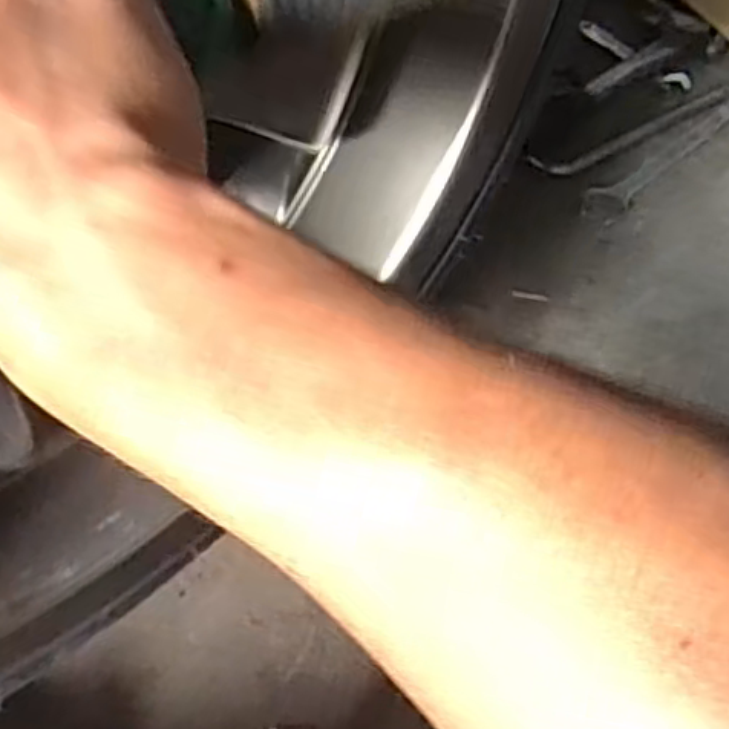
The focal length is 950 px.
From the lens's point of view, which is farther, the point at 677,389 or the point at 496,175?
the point at 677,389

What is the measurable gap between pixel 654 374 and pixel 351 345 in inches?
27.42

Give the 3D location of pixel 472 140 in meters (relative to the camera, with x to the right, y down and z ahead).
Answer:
(0.049, -0.100, 0.427)

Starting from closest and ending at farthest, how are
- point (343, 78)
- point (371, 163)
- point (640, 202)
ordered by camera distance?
point (343, 78)
point (371, 163)
point (640, 202)

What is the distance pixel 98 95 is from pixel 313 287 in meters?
0.063

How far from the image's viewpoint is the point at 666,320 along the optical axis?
0.820m

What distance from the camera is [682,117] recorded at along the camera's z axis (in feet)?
3.272

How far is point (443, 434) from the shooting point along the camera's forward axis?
0.416 feet

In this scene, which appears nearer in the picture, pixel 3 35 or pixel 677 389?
pixel 3 35

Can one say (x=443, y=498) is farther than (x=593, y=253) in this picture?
No

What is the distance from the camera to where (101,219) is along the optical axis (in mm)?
164

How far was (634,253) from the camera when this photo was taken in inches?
33.68

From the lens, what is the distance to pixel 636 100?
949mm

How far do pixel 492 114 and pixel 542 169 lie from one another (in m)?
0.564

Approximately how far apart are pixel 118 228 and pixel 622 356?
0.691 meters

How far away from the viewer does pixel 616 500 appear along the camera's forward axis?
0.379 ft

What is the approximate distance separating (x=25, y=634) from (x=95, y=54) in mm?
300

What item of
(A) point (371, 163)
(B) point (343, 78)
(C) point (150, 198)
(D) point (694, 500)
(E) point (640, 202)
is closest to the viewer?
(D) point (694, 500)

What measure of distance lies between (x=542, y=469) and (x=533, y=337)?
2.350 ft

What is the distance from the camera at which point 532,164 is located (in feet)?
3.149

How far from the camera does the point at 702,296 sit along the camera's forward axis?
2.723 feet

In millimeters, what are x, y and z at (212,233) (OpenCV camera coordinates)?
(-25, -22, 160)

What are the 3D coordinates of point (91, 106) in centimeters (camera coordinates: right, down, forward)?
(-5.0, -4.7, 17.9)
